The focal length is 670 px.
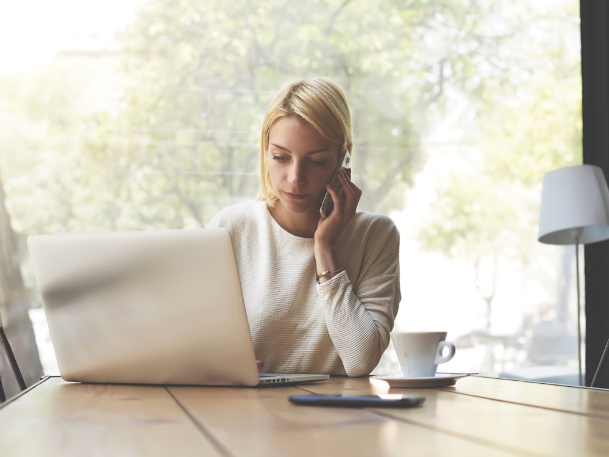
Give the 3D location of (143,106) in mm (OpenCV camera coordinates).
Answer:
(-740, -561, 3051)

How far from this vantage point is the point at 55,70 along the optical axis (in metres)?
2.99

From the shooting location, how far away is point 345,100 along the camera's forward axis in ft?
5.65

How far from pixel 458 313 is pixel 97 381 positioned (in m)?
2.41

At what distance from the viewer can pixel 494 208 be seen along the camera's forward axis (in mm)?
3288

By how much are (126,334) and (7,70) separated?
2386 millimetres

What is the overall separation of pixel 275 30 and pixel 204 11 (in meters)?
0.34

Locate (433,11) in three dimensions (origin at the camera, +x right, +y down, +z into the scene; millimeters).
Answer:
(629, -1059, 3282)

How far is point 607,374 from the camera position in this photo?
127 inches

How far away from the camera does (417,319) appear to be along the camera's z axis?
3183 millimetres

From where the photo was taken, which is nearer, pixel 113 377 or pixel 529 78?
pixel 113 377

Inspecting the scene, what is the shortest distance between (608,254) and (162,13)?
2.44 metres

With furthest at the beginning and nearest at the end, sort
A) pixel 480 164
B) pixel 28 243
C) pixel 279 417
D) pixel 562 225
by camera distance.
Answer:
pixel 480 164
pixel 562 225
pixel 28 243
pixel 279 417

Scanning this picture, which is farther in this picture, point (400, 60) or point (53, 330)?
point (400, 60)

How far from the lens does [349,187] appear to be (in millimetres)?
1639

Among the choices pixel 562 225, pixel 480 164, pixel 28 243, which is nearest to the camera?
pixel 28 243

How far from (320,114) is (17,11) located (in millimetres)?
2054

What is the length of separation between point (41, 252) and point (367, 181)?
230 centimetres

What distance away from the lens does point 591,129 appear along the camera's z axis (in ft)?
11.1

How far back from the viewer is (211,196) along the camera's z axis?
3076 mm

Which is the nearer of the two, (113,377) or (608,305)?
(113,377)

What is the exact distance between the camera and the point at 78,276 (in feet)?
3.30

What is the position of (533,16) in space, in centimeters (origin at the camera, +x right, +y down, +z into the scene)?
(116, -107, 340)
